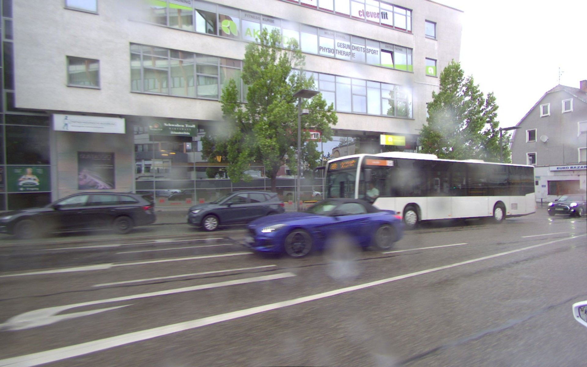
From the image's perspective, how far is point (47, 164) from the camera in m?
18.2

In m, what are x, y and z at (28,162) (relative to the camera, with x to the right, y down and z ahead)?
(-15.68, -1.32, 17.64)

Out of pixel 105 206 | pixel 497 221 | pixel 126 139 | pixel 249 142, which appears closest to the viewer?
pixel 105 206

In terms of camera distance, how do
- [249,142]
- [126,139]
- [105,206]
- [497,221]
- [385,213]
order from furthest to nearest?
1. [126,139]
2. [249,142]
3. [497,221]
4. [105,206]
5. [385,213]

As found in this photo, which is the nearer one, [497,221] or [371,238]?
[371,238]

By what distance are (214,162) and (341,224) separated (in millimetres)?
16971

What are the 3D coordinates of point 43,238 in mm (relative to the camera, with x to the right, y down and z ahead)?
(-8086, 1618, 9652)

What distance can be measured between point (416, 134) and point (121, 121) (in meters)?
24.9

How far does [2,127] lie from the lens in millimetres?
17231

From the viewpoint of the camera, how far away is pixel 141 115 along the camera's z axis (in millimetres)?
19373

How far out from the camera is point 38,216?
9.81 meters

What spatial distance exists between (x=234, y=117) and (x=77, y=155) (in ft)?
34.1

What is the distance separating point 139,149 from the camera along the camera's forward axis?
82.2 feet

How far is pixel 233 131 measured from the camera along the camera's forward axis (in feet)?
57.8

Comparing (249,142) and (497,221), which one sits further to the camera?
(249,142)

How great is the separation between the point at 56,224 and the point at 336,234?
370 inches

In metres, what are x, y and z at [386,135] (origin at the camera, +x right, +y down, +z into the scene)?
(8.32, -4.44, 27.55)

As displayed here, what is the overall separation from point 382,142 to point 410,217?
66.0 ft

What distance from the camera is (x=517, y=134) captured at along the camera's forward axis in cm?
3993

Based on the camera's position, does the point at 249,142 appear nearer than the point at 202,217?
No

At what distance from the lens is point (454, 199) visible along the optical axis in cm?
1329

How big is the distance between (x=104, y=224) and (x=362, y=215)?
8870mm

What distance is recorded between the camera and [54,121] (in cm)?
1715
